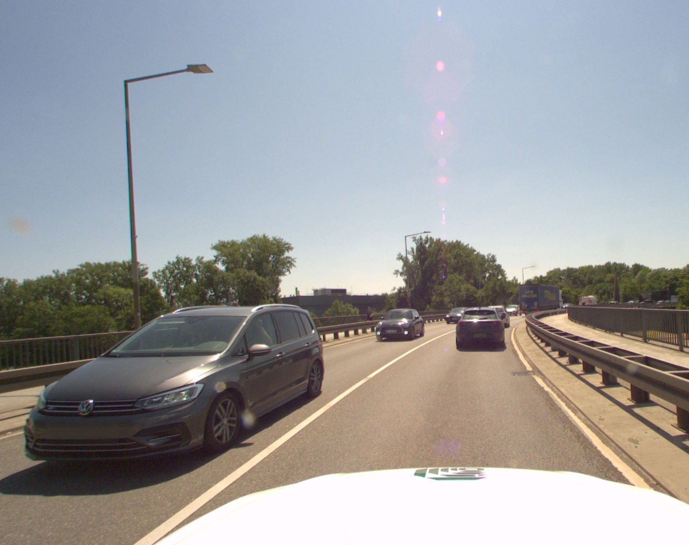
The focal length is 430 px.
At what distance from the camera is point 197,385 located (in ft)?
16.9

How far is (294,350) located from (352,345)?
454 inches

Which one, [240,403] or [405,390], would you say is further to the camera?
[405,390]

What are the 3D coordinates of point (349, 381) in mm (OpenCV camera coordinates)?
(142, 2224, 8876)

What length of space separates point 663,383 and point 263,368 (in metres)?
4.79

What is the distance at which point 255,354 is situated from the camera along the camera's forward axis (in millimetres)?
5919

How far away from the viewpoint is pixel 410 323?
1970cm

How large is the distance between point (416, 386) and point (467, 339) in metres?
6.16

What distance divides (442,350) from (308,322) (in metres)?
7.34

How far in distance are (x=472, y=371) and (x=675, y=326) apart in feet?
17.4

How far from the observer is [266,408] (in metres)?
5.87

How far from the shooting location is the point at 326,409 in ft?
22.0

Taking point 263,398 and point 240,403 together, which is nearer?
point 240,403

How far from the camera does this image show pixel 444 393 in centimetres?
704

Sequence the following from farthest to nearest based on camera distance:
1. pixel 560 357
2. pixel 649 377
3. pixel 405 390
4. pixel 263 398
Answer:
pixel 560 357 > pixel 405 390 > pixel 263 398 > pixel 649 377

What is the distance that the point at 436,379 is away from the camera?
28.0 ft

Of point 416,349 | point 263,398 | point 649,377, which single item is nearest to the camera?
point 649,377

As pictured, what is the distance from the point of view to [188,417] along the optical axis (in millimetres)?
5060

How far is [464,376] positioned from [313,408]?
3.57m

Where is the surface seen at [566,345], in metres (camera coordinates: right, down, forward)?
(4.64, 1.50, 8.20)

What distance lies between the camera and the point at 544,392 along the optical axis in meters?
6.46

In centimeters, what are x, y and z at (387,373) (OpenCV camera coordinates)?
(100, 228, 970)

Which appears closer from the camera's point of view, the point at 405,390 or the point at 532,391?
the point at 532,391
